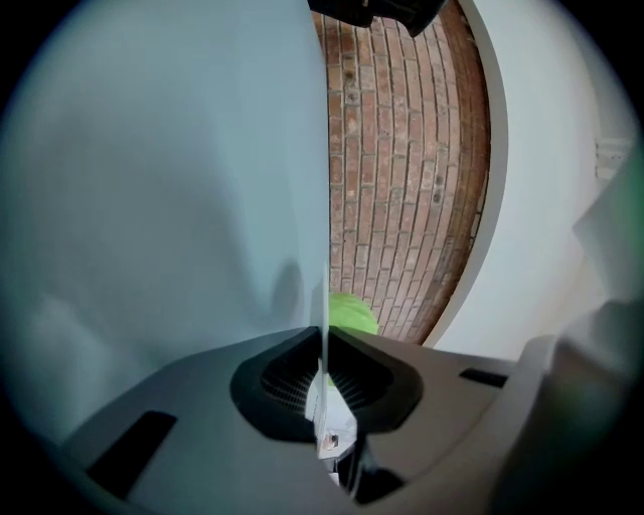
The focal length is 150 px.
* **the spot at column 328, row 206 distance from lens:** 0.552 m
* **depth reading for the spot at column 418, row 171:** 0.467 m
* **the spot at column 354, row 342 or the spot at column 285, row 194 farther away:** The spot at column 285, row 194
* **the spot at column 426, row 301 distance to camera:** 0.719 m
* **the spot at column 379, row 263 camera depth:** 0.655 m
